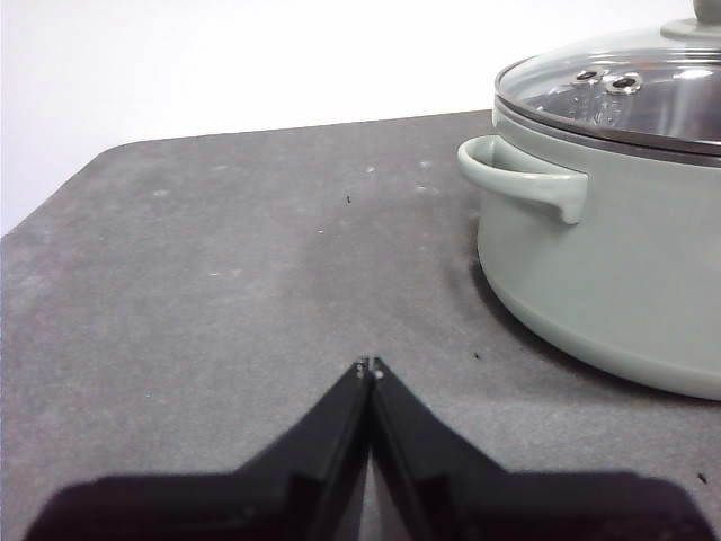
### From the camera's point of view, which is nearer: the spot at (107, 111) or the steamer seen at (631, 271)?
The steamer seen at (631, 271).

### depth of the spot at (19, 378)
0.322 meters.

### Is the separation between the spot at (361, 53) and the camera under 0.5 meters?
No.

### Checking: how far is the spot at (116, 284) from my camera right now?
0.410 meters.

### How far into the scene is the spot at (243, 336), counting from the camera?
0.344 meters.

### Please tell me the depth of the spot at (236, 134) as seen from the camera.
0.743 meters.

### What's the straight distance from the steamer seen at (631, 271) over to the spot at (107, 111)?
0.720 meters.

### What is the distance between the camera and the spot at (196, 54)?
0.696 meters.

